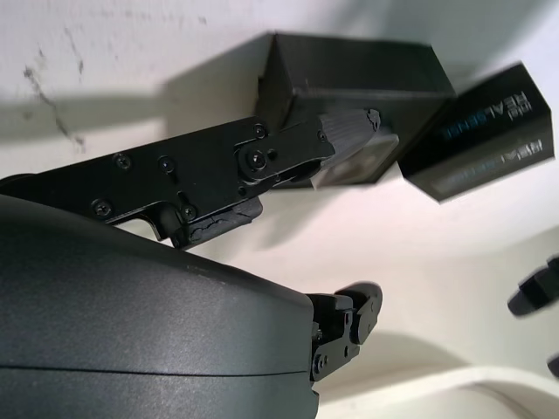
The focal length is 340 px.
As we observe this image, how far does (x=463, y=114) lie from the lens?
8.75 inches

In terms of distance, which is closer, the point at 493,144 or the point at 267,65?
the point at 267,65

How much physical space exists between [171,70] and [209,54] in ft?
0.067

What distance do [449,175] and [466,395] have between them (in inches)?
37.76

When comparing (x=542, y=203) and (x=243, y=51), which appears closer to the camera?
(x=243, y=51)

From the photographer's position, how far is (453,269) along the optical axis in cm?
108.8

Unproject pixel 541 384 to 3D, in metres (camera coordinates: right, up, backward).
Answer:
(0.601, -0.410, -0.802)

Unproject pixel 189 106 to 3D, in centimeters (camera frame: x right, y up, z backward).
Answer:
(-5.3, 5.8, -18.9)

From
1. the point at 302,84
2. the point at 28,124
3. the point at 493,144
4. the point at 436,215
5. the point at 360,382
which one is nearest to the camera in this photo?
the point at 302,84

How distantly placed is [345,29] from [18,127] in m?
0.174

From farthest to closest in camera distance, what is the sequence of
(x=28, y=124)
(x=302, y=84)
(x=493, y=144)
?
(x=493, y=144)
(x=28, y=124)
(x=302, y=84)

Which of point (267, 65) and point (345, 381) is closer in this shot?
point (267, 65)

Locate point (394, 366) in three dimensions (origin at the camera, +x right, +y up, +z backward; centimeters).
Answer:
(32.5, -47.0, -102.9)

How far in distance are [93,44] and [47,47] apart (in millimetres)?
18

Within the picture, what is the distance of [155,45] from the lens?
0.151m

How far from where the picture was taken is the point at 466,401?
940 mm

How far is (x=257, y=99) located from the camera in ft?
0.635

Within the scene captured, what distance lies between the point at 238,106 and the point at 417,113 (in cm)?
9.7

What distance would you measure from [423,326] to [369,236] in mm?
684

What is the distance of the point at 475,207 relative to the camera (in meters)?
0.488

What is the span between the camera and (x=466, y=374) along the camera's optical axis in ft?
2.703

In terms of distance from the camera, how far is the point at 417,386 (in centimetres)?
80.3

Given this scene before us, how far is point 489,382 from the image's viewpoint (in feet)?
2.859
